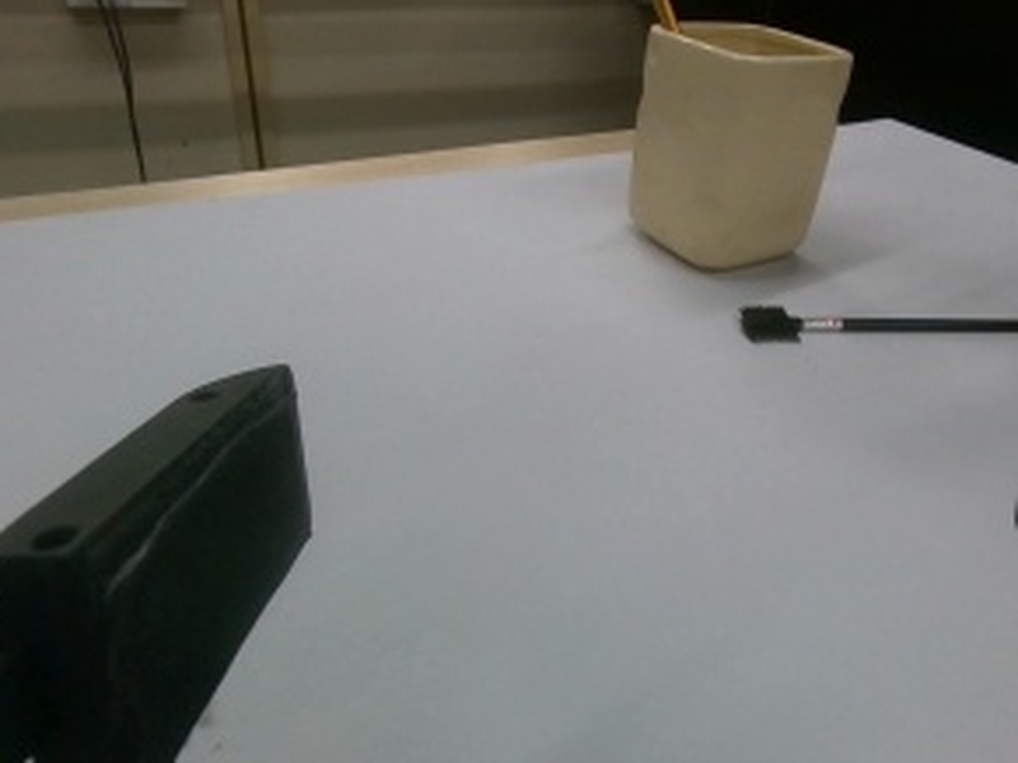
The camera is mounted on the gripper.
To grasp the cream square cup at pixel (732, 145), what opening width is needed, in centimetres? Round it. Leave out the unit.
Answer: 10
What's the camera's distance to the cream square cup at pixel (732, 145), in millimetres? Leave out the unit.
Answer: 359
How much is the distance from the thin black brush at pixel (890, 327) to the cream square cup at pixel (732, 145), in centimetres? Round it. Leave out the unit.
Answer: 12
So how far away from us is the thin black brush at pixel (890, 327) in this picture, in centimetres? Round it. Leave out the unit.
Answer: 36
